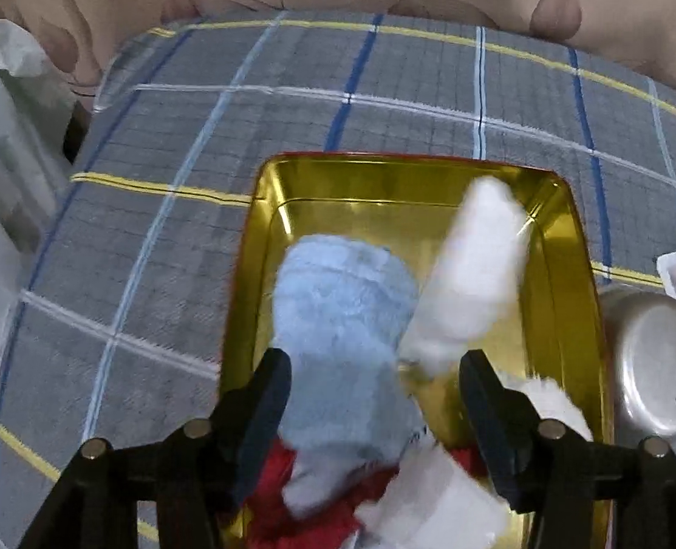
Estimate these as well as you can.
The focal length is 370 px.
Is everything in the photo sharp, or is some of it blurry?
Some of it is blurry, most noticeably the white roll-shaped item in the tin.
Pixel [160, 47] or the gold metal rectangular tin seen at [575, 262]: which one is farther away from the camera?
Pixel [160, 47]
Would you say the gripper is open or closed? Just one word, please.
Open
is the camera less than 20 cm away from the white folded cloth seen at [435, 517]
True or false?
True
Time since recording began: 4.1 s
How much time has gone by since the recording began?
4.1 seconds have gone by since the recording began.
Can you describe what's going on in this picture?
A black two-fingered gripper hovers over a shiny gold tin holding a fluffy light blue cloth, several white pieces of soft material and something red. The tin rests on a grey fabric with a plaid pattern of blue, white and yellow lines. A round silvery object sits to the right of the tin.
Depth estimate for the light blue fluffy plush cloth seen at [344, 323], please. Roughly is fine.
About 17 cm
